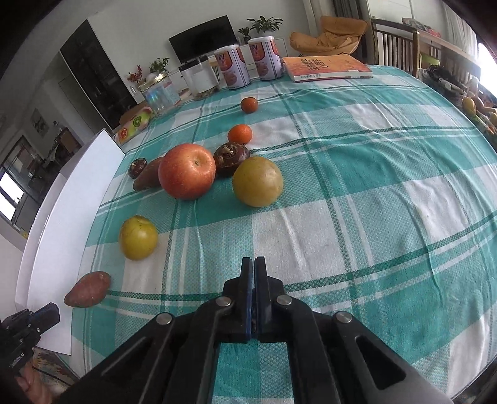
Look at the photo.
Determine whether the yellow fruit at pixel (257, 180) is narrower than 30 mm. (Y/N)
N
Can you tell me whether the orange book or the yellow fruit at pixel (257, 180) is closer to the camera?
That would be the yellow fruit.
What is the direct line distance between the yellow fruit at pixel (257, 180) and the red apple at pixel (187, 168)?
That's roughly 76 mm.
